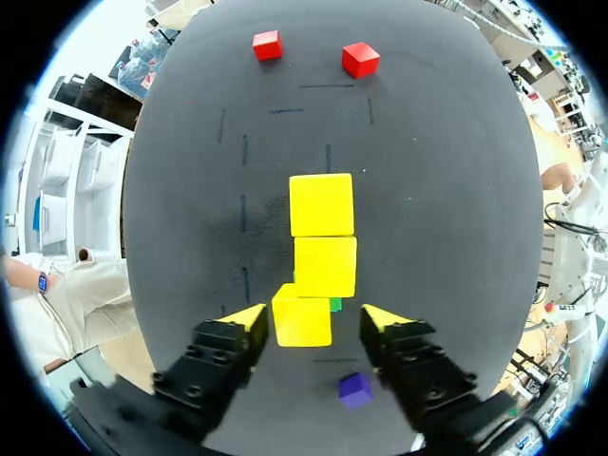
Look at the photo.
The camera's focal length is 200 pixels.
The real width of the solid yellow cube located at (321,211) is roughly 3.0 cm.
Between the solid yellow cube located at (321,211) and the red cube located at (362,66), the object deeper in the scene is the red cube.
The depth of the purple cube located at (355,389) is 16.5 cm.
